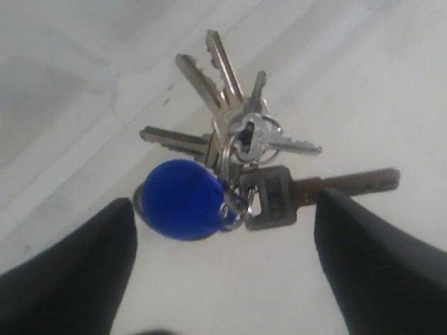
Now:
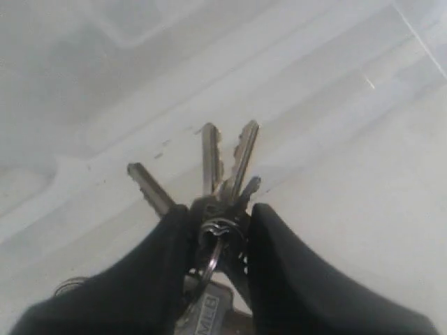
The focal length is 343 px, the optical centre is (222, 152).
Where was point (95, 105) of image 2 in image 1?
[99, 81]
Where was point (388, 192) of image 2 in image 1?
[367, 130]
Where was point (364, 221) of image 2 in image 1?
[349, 156]
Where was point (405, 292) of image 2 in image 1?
[387, 209]
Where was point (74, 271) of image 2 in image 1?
hidden
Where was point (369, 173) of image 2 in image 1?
[349, 115]
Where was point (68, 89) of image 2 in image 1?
[71, 69]
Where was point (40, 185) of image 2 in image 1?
[56, 160]
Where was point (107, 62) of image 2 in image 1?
[106, 41]
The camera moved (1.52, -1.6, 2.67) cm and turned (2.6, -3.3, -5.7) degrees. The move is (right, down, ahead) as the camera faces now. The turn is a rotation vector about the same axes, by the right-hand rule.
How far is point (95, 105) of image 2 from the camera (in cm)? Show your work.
In image 1: (99, 81)
Lens distortion: small
With the camera's turn undone = (99, 81) rotated by (-2.6, 3.3, 5.7) degrees = (128, 88)
Disparity in x = 128 - 95 = 33 px
Pixels from centre = 128 - 222 = -94 px
Depth = (focal length * move right - pixels from centre * move ahead) / disparity = (343 * 1.52 - (-94) * 2.67) / 33 = (521.36 - (-250.98)) / 33 = 772.34 / 33 = 23.4 cm
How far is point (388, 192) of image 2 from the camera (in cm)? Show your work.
In image 1: (367, 130)
Lens distortion: small
With the camera's turn undone = (367, 130) rotated by (-2.6, 3.3, 5.7) degrees = (391, 161)
Disparity in y = 161 - 192 = -31 px
Pixels from centre = 161 - 152 = 9 px
Depth = (focal length * move down - pixels from centre * move ahead) / disparity = (343 * (-1.6) - 9 * 2.67) / (-31) = (-548.8 - 24.03) / (-31) = -572.83 / (-31) = 18.5 cm
